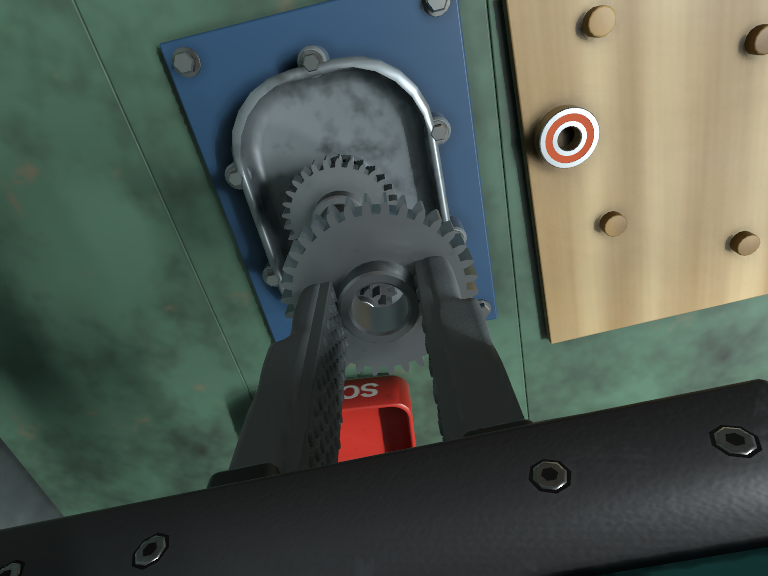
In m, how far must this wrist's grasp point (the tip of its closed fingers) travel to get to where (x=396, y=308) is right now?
0.009

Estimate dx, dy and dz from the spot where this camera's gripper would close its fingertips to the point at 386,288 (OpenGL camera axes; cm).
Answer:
(0.3, 0.3, -8.6)

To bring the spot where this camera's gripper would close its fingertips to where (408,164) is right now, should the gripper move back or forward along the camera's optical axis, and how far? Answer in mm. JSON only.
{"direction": "forward", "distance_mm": 110}

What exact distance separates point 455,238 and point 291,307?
5.7cm

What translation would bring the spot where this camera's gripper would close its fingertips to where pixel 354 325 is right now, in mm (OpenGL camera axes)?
(-8, -9, 4)

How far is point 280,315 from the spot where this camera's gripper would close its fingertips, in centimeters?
17.6

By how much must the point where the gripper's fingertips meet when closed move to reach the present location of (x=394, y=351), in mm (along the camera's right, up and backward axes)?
(5, -18, -10)

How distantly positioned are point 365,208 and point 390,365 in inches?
2.24

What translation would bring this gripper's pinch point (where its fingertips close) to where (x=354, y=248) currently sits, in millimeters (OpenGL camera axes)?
(-7, 15, 8)

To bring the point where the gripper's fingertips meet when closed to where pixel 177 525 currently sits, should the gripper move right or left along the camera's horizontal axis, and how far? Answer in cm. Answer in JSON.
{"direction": "left", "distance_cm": 2.6}

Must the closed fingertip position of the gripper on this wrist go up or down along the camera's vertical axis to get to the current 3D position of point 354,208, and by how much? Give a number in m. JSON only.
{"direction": "up", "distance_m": 0.027}

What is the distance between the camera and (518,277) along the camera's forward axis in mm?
315

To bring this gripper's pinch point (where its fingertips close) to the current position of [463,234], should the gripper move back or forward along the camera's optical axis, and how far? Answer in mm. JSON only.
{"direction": "forward", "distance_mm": 118}

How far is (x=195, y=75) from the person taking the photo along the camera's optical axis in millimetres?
246

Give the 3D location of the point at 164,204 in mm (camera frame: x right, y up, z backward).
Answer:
(-131, 50, -287)

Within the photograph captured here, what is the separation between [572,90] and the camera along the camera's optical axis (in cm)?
25.5

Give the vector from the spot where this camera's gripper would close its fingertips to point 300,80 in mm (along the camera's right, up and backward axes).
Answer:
(-40, 106, -86)

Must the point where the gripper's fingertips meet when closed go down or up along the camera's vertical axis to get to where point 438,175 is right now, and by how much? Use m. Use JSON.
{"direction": "up", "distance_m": 0.061}

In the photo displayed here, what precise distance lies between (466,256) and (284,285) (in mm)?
57

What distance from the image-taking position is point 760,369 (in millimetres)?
356
